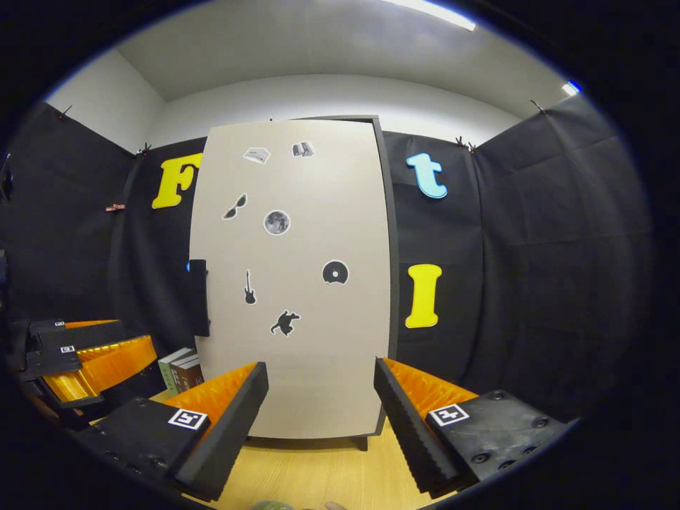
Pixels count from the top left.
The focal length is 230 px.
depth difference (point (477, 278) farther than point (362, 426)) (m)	0.616
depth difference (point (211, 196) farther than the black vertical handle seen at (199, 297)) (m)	0.052
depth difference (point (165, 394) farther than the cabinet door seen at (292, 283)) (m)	0.155
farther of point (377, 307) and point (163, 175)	point (163, 175)
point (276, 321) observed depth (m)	0.393
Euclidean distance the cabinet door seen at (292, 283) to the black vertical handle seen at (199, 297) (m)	0.177
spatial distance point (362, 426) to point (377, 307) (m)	0.328
